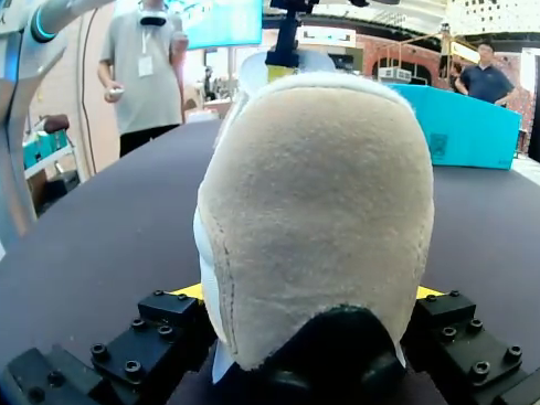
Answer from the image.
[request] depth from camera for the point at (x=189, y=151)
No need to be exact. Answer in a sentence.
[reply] The point at (x=189, y=151) is at a depth of 47 centimeters.
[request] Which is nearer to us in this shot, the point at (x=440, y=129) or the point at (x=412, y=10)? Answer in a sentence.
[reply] Between the point at (x=440, y=129) and the point at (x=412, y=10), the one closer to the camera is the point at (x=440, y=129).
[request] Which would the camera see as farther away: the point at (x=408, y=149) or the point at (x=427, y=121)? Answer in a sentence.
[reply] Between the point at (x=408, y=149) and the point at (x=427, y=121), the more distant from the lens is the point at (x=427, y=121).
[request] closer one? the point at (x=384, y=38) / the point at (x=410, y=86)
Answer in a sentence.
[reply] Out of the point at (x=384, y=38) and the point at (x=410, y=86), closest to the camera is the point at (x=410, y=86).
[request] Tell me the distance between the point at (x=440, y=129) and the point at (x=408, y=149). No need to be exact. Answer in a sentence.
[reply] distance from the point at (x=440, y=129) to the point at (x=408, y=149) is roughly 37 centimeters
